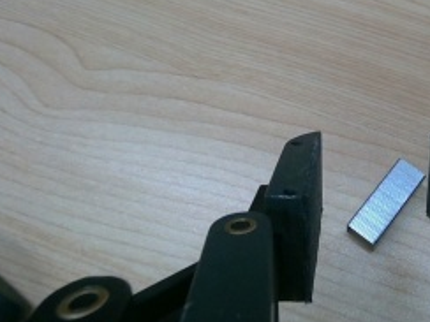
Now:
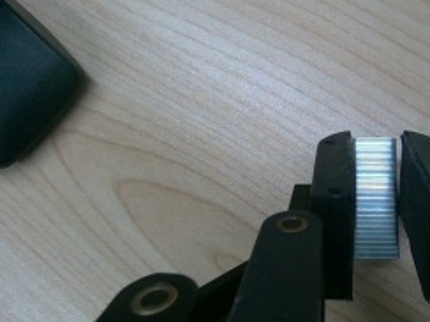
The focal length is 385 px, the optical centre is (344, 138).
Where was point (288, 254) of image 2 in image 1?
on the gripper
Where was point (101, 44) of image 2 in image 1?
[42, 268]
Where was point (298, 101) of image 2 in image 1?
hidden
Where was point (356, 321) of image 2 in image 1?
out of view
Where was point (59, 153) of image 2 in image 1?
out of view
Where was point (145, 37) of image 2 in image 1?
[84, 252]
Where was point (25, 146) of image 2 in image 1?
out of view
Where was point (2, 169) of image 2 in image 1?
out of view
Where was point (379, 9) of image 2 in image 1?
hidden
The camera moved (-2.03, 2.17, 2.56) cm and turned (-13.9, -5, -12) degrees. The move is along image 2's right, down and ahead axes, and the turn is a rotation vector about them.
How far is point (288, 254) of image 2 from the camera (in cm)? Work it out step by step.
In image 1: it moves with the camera, so can't triangulate
Depth by eye ≈ 6.2 cm
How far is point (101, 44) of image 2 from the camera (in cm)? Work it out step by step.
In image 1: (42, 268)
Lens distortion: small
Without the rotation = (42, 268) rotated by (13.9, 5, 12) degrees = (92, 111)
Parallax in y = 111 − 44 = 67 px
Pixels from centre = 111 − 138 = -27 px
Depth = (focal length × move down − pixels from centre × move ahead) ÷ parallax = (385 × 2.17 − (-27) × 2.56) ÷ 67 = (835.45 − (-69.12)) ÷ 67 = 904.57 ÷ 67 = 13.5 cm
